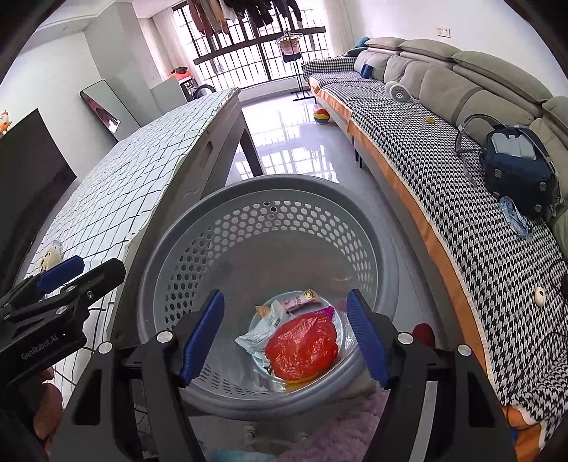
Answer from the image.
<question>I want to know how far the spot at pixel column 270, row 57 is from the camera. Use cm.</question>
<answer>The spot at pixel column 270, row 57 sits about 290.5 cm away.</answer>
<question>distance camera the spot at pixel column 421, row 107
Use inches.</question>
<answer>38.9 in.</answer>
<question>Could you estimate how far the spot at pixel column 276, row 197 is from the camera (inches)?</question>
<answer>The depth is 11.2 in.</answer>
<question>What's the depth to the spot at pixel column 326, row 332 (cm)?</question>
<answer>It's about 25.8 cm away.</answer>
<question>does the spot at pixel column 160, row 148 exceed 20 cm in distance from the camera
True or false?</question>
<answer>true</answer>
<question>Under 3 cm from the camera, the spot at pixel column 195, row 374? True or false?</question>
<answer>false</answer>
